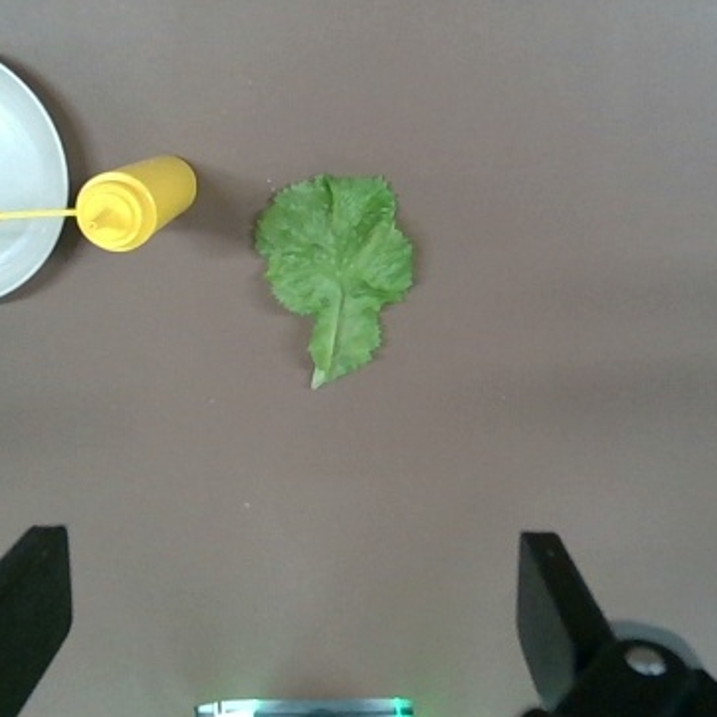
A grasp on the leaf seen at (335,252) requires a jaw opening of about 11.0 centimetres.
